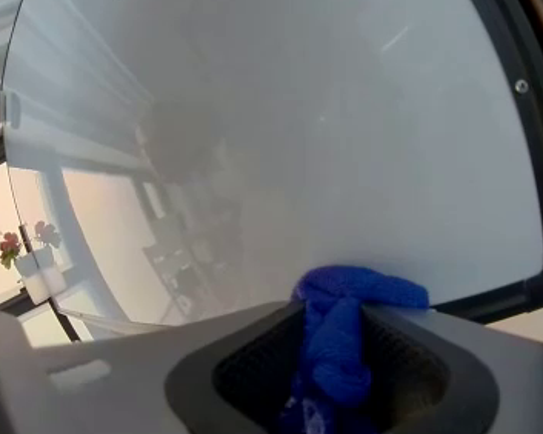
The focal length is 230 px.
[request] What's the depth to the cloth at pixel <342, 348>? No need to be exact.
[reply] 95 mm.
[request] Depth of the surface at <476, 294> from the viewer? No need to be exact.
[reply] 86 mm.
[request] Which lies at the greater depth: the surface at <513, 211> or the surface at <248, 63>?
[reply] The surface at <248, 63>.
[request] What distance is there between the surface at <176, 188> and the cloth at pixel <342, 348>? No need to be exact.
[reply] 136 mm.
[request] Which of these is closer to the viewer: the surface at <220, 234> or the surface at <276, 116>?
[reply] The surface at <276, 116>.
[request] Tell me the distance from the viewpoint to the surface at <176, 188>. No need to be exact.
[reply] 157 mm.
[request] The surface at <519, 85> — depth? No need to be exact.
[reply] 47 mm.
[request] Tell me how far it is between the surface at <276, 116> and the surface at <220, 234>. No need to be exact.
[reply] 80 mm.
